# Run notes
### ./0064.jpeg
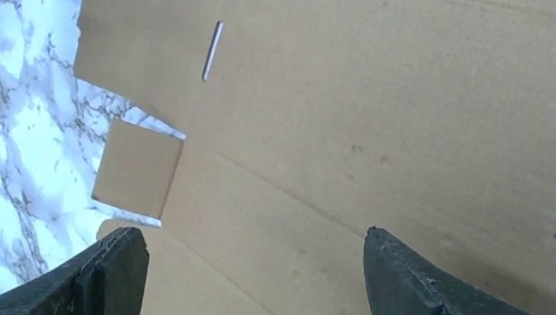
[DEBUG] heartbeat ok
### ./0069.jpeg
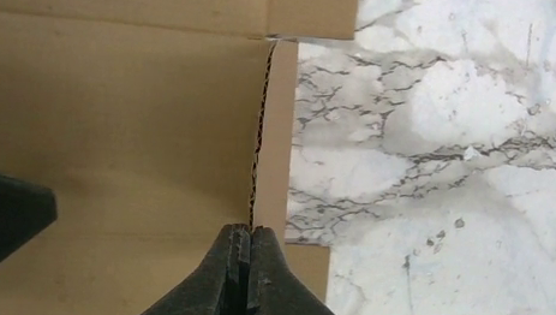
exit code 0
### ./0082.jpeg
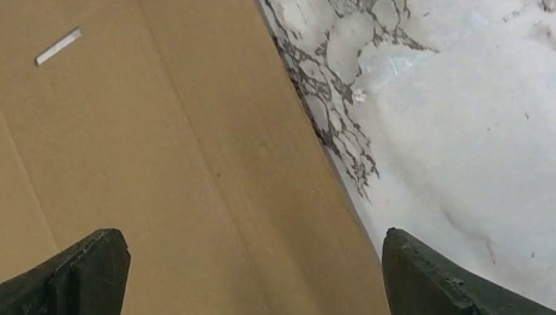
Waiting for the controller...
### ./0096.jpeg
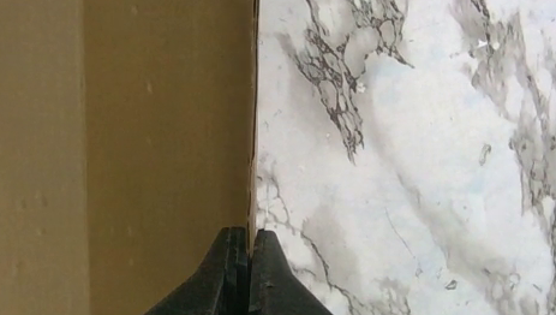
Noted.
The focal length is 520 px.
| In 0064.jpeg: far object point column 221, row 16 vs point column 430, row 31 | point column 221, row 16 |
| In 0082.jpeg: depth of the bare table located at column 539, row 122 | 6.9 in |
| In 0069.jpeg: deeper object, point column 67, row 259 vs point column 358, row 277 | point column 358, row 277 |
